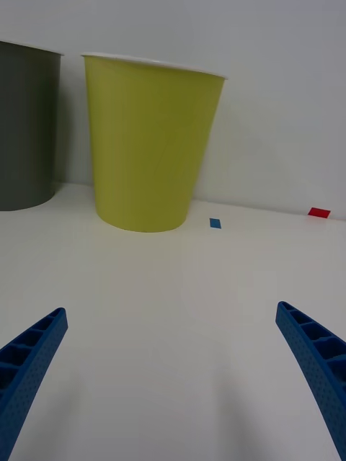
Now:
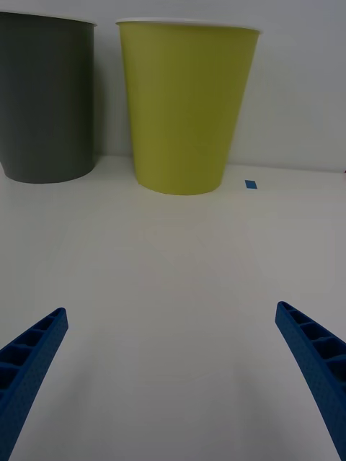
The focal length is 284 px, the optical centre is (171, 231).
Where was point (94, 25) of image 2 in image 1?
[61, 55]
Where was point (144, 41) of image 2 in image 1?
[109, 76]
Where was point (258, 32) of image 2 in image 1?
[224, 78]
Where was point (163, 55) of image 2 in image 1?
[128, 92]
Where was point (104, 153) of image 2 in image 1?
[66, 180]
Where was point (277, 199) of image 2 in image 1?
[240, 240]
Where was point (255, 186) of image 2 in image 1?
[219, 226]
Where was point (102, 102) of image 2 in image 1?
[67, 130]
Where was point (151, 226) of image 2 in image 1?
[106, 266]
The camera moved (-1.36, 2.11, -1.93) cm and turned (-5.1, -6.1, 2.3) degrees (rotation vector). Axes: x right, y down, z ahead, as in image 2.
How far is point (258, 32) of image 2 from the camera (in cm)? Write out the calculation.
Match in image 1: (224, 78)
Lens distortion: small
Without the rotation = (224, 78) rotated by (5.1, 6.1, -2.3) degrees = (253, 36)
Shift in x = 253 - 258 = -5 px, too small to triangulate
Estimated depth ≈ 35.3 cm
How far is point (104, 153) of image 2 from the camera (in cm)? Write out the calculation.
Match in image 1: (66, 180)
Lens distortion: small
Without the rotation = (66, 180) rotated by (5.1, 6.1, -2.3) degrees = (95, 159)
Shift in x = 95 - 104 = -9 px, too small to triangulate
Estimated depth ≈ 61.3 cm
